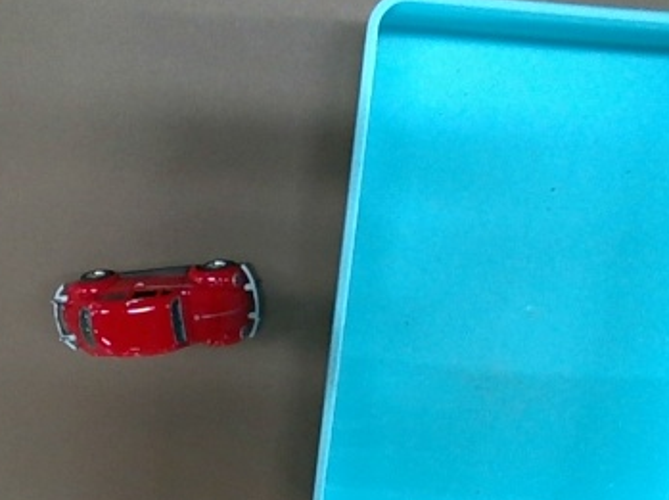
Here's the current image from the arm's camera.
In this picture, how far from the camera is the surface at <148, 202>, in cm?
40.5 cm.
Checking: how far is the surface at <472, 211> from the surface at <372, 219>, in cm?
5.4 cm.
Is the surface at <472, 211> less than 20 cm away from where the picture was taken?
No.
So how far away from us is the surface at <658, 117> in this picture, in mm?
410 mm.
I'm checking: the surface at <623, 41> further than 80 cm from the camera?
No.
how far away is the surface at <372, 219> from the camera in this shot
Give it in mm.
416 mm.
